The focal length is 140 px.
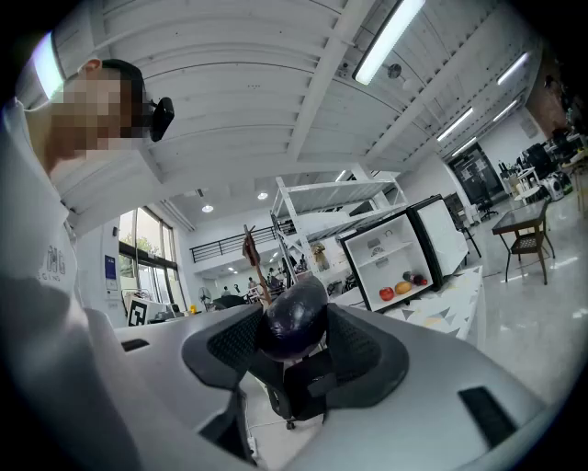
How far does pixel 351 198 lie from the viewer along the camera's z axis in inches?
79.21

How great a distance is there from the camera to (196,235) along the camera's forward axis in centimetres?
613.9

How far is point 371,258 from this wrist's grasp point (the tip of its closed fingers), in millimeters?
822

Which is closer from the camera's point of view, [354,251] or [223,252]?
[354,251]

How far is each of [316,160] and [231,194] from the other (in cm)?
425.3

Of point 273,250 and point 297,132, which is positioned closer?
point 297,132

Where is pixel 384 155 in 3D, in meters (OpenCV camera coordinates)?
(2.262, -2.002, 2.859)

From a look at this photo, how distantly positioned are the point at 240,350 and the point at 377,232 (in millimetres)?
981

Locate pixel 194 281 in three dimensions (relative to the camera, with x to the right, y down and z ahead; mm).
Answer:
(-4469, 2032, 5246)

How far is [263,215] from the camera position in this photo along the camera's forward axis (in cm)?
692.8

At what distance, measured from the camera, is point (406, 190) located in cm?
404.2

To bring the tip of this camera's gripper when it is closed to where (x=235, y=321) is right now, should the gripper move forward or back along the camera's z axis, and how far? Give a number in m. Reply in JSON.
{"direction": "back", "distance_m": 0.033}

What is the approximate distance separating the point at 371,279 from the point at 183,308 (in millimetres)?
6497

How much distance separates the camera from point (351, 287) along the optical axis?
173.8 centimetres

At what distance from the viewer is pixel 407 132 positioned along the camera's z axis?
213.5 centimetres

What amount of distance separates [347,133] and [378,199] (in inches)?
50.29

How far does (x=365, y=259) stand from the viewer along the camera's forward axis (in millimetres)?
857

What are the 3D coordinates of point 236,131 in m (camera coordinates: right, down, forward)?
(-0.695, -1.251, 1.364)

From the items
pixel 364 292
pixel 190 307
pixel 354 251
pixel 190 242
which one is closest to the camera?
pixel 364 292

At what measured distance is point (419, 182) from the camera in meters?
3.483

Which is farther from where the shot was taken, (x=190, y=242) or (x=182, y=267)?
(x=190, y=242)

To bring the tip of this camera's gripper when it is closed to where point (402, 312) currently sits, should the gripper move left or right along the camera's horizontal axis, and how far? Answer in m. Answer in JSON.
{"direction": "right", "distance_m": 0.546}

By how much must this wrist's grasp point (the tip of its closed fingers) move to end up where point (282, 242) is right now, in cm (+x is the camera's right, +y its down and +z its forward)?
(-13.5, 2.9, 151.2)

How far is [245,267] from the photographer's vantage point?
20.851 feet

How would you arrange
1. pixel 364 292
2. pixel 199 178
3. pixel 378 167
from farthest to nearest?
pixel 378 167, pixel 199 178, pixel 364 292

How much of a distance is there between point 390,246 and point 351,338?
95.0 cm

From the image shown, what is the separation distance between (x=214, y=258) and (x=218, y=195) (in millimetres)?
3043
